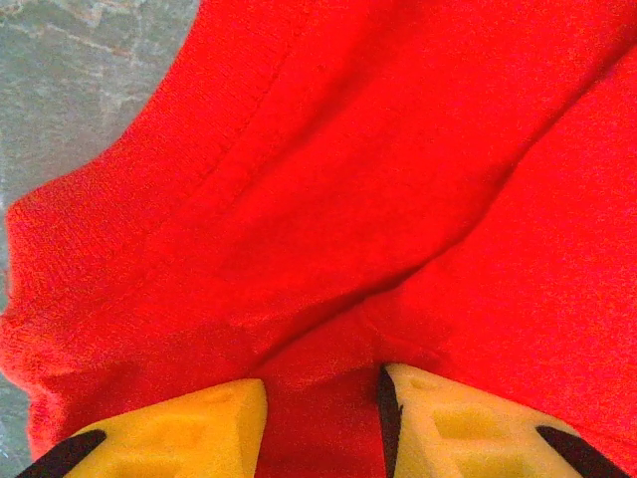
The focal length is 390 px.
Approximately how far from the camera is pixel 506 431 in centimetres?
6.3

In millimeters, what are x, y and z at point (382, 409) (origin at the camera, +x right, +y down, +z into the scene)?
(16, 38, 88)

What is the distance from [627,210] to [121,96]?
11.3 centimetres

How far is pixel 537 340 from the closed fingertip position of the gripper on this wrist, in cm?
5.4

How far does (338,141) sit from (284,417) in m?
0.07

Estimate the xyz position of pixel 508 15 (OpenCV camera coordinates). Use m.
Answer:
(0.040, -0.046, 0.080)

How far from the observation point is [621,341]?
0.10 meters

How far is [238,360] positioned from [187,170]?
45 mm

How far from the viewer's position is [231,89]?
3.12 inches

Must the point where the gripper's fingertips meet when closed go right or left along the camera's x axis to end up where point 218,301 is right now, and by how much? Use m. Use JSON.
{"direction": "left", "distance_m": 0.022}

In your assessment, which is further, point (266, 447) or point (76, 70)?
point (266, 447)

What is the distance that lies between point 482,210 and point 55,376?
0.10 metres

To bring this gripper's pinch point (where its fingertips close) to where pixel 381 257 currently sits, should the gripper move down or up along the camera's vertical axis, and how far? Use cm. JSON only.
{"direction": "up", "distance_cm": 3.1}

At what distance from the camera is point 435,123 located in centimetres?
8.4

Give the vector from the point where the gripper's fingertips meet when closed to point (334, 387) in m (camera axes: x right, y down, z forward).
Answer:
(0.004, 0.001, 0.001)

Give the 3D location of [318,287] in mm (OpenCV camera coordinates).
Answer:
(1, 11, 88)

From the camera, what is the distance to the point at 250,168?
83 millimetres

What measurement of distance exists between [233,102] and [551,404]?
106mm

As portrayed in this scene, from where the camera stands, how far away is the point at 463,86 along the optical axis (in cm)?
8.4

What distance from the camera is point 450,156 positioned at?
0.09 metres

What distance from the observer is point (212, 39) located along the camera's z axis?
0.254 ft

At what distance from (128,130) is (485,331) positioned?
9.1cm

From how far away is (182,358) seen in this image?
0.294ft
